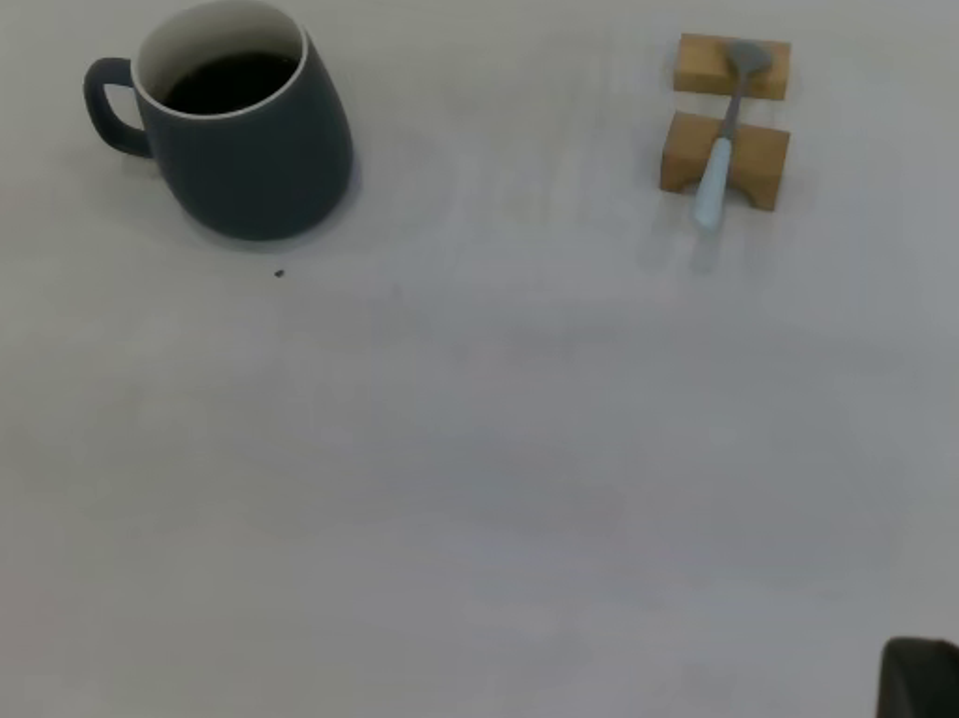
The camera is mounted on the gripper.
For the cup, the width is 9 centimetres.
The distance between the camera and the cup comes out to 51 centimetres.
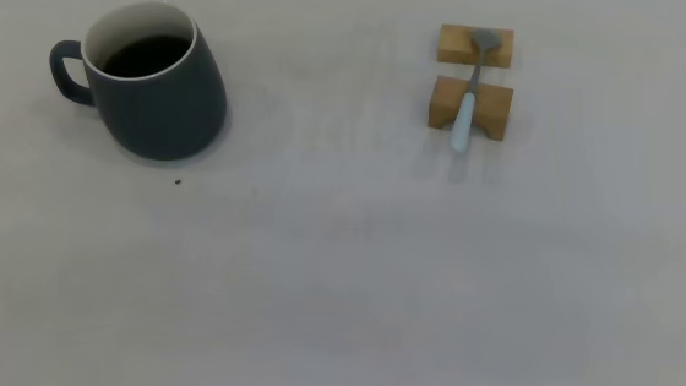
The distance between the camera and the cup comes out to 50 centimetres.
